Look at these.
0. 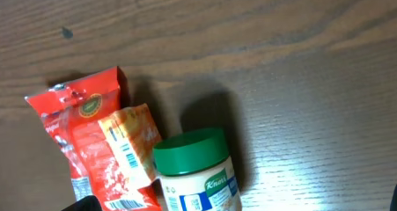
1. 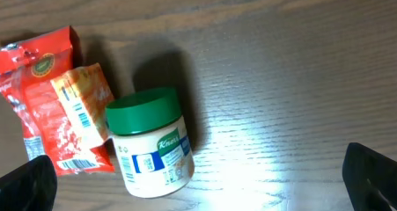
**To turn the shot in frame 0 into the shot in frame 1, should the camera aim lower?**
Yes.

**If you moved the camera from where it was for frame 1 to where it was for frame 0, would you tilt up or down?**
Up.

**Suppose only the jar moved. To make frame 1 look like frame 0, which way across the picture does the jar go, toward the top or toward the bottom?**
Toward the bottom.

